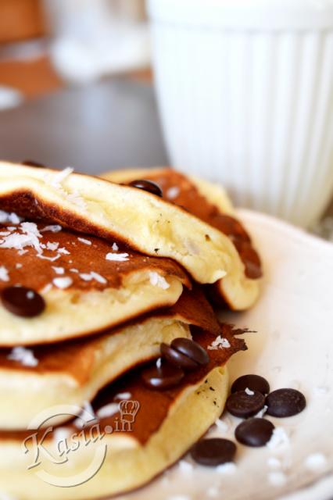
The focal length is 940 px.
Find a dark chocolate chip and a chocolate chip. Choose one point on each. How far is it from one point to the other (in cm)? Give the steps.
Dark chocolate chip: at (213, 451), depth ≈ 21.1 cm
Chocolate chip: at (185, 353), depth ≈ 22.1 cm
Difference across the image ≈ 2.2 cm
Depth difference = 22.1 − 21.1 = 1.0 cm
Total distance = √(difference across the image² + depth difference²) = √(2.2² + 1.0²) = 2.4 cm
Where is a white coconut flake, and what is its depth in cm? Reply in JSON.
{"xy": [23, 356], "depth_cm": 20.5}
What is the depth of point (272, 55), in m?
0.31
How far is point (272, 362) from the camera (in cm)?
24.7
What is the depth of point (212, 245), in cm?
25.0
